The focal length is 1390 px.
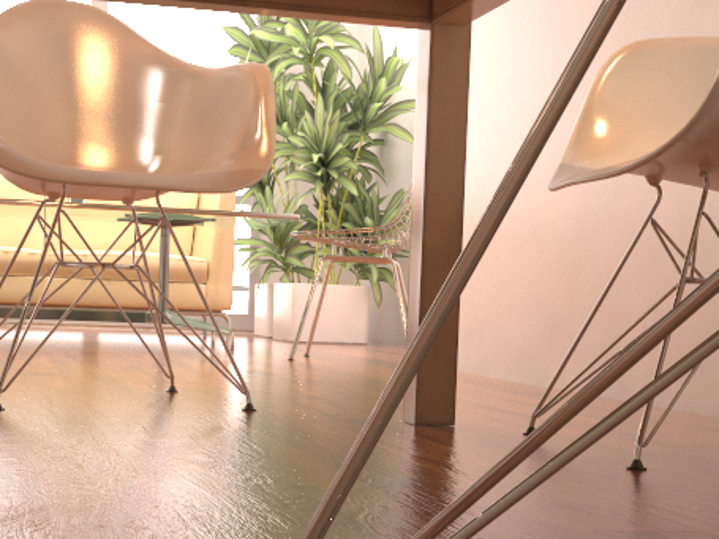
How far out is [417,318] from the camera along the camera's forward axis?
2.49 metres

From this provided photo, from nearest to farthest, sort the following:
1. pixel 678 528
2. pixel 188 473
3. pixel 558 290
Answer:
pixel 678 528 → pixel 188 473 → pixel 558 290

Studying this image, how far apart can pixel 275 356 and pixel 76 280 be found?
66.9 inches

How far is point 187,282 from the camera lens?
6.82 meters

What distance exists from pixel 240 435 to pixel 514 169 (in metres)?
1.68

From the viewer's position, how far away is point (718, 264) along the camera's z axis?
3014 millimetres

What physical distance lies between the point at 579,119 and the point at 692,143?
0.48 metres

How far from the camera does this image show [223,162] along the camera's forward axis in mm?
2766

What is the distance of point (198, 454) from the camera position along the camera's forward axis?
1881 mm

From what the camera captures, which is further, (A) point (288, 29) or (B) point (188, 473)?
(A) point (288, 29)

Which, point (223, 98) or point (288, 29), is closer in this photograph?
point (223, 98)

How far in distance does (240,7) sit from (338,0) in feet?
0.56

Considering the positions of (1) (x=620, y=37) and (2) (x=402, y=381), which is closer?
(2) (x=402, y=381)

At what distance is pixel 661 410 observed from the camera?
3.14 m

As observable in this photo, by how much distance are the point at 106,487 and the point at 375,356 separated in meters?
4.26

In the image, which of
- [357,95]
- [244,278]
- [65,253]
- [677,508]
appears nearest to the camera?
[677,508]

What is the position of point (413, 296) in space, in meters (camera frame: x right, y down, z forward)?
(0.10, 0.05, 2.52)

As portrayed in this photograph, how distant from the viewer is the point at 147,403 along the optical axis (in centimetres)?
274

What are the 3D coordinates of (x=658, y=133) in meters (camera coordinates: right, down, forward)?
(0.51, -0.23, 2.43)

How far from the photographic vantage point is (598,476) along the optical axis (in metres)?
1.81

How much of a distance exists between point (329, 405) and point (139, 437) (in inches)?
33.4

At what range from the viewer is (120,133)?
10.1 ft

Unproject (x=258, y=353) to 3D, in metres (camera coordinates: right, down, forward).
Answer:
(-0.41, 0.34, 5.61)
